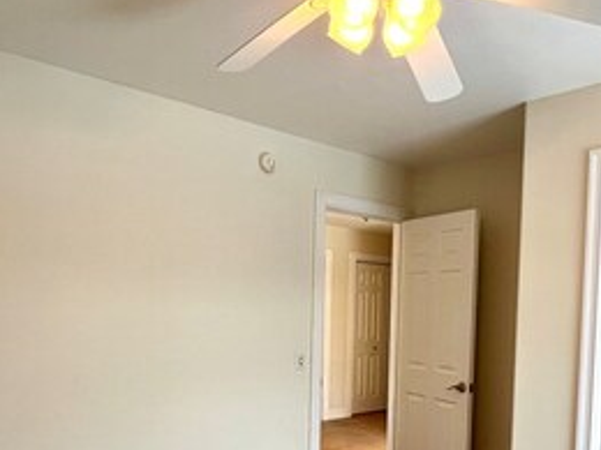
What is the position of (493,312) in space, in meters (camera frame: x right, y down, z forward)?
(1.27, 0.59, 3.63)

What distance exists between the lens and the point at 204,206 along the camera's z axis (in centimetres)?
325

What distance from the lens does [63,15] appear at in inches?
93.3

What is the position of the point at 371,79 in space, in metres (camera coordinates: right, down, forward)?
(0.33, -0.60, 2.70)

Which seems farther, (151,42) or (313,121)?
(313,121)

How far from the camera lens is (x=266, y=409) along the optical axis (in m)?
3.35

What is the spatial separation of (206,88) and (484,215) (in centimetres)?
190

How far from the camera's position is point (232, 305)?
10.8ft

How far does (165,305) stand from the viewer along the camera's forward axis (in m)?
3.05

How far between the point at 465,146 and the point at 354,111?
2.95ft

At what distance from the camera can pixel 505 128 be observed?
3226 mm

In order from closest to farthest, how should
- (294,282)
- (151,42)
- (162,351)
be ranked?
(151,42) → (162,351) → (294,282)

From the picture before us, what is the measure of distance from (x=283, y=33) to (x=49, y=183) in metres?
1.57

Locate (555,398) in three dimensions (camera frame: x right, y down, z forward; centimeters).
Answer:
(118, 80, 245)

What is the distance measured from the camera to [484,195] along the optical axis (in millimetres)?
3800

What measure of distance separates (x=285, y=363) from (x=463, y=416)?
1.15m

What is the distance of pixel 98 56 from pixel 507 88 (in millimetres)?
1760

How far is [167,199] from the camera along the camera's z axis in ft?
10.3

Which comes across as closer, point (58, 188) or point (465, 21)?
point (465, 21)

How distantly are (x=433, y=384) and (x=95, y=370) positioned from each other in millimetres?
2046

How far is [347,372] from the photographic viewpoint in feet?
23.4

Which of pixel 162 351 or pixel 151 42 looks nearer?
pixel 151 42

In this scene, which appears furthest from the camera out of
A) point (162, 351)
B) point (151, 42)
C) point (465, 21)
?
point (162, 351)
